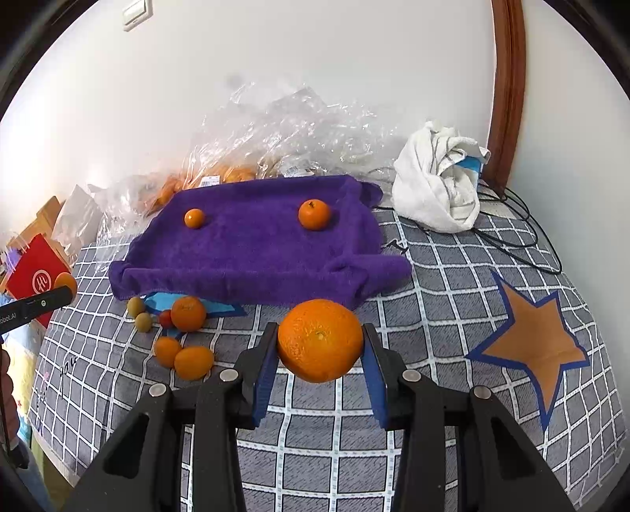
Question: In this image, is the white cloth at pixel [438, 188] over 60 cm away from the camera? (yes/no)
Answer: No

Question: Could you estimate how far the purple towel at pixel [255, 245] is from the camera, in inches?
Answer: 12.5 in, roughly.

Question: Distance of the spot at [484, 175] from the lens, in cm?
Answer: Its depth is about 46.2 cm.

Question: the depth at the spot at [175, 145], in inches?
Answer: About 18.0 in.

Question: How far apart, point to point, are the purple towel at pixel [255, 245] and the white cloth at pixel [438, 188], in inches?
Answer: Roughly 9.9 in.

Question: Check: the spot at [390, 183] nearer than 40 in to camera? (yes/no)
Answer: Yes

